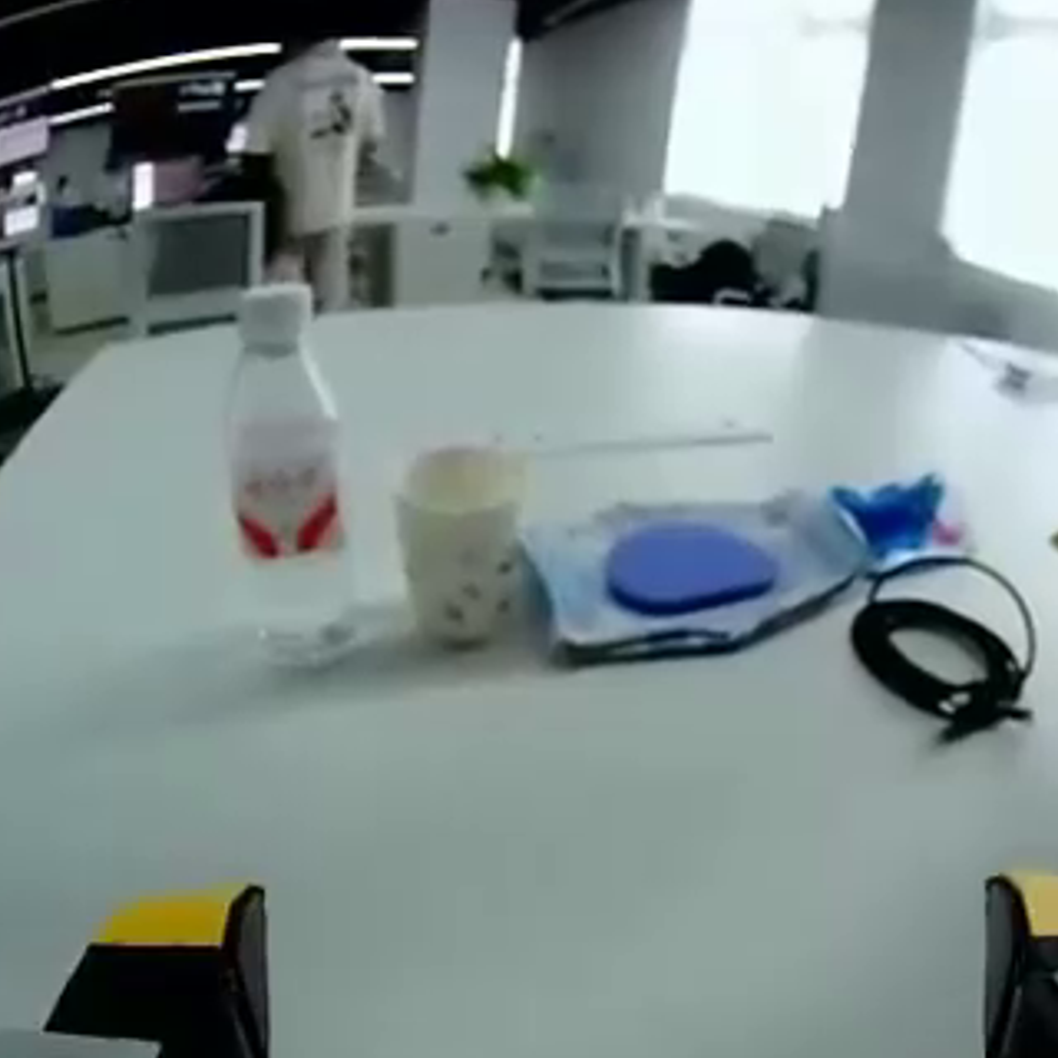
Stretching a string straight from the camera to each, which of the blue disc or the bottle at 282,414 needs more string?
the blue disc

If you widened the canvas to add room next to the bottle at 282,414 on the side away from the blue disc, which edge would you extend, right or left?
left

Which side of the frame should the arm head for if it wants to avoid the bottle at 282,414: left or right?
right

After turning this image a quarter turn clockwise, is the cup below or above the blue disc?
above

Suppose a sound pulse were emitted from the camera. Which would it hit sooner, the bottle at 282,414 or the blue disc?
the bottle

